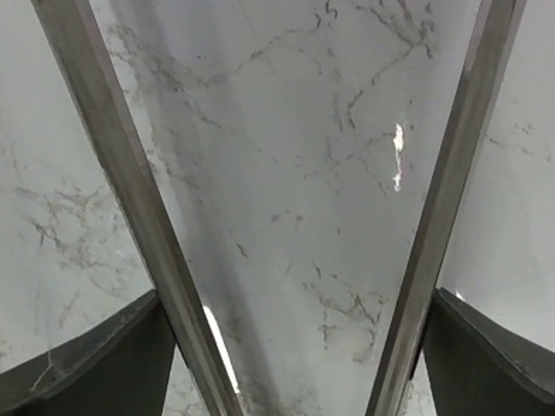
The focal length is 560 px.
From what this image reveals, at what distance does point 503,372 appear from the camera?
8.6cm

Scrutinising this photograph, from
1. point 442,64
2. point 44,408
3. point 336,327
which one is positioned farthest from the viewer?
point 336,327

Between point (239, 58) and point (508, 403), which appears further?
point (239, 58)

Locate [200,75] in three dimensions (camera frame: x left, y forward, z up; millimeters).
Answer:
(18, 135, 32)

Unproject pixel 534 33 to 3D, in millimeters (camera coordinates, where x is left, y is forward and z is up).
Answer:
(-60, 126, 41)

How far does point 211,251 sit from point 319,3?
68 mm

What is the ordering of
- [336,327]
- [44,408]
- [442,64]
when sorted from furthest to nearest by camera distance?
[336,327] > [442,64] > [44,408]

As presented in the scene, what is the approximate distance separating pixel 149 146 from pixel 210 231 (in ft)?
0.09

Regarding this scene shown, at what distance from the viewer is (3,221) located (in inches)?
5.97

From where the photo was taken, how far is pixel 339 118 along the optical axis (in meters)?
0.14

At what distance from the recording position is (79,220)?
150 millimetres

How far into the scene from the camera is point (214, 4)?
130 mm

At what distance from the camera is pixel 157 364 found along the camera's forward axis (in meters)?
0.13

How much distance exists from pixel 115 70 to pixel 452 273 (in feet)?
0.33

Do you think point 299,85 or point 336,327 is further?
point 336,327

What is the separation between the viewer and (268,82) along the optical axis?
0.442 feet

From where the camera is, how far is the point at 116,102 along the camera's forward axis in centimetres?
13.8

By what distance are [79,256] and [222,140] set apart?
52 mm

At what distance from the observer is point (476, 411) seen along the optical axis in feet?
0.33

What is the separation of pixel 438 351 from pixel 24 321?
4.57 inches

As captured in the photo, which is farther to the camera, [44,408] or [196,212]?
[196,212]

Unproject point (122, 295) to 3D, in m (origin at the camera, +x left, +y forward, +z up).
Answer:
(0.043, 0.156, -0.024)
